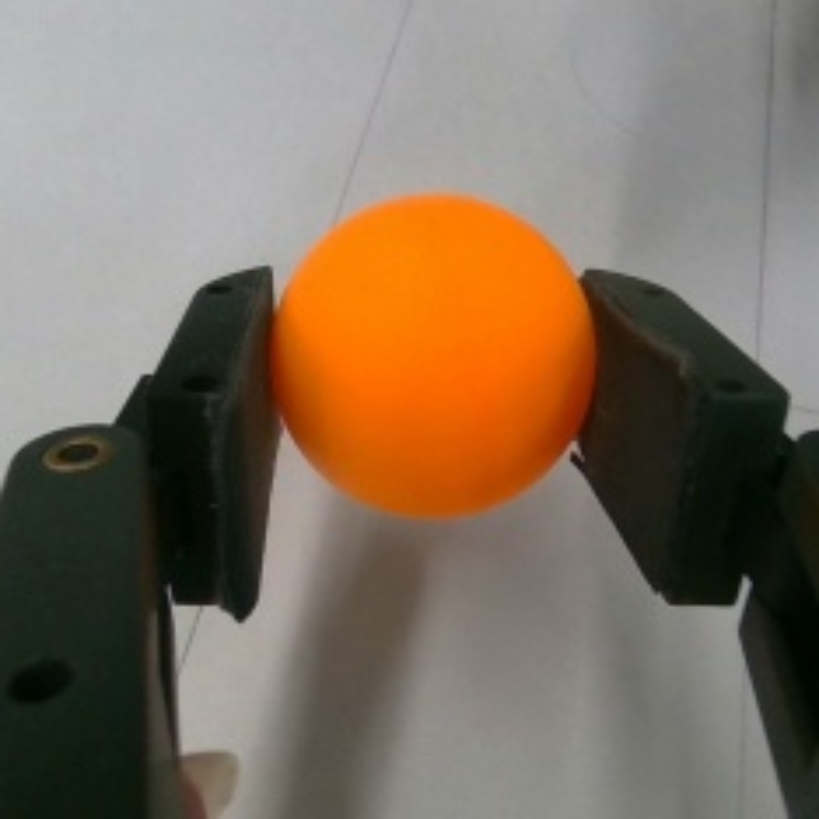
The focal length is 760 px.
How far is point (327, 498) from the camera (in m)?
0.14
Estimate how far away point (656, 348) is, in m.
0.07
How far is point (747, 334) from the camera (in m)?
0.16
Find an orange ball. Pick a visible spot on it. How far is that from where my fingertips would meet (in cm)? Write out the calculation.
Where the fingertips would meet: at (410, 366), depth ≈ 10.8 cm
Orange ball: at (432, 341), depth ≈ 7.4 cm
Forward = object depth - fingertip depth = 7.4 - 10.8 = -3.4 cm
Right of the fingertips ≈ 0.1 cm
Down from the fingertips ≈ -0.1 cm
Distance = √(forward² + right² + down²) = √((-3.4)² + 0.1² + (-0.1)²) = 3.4 cm
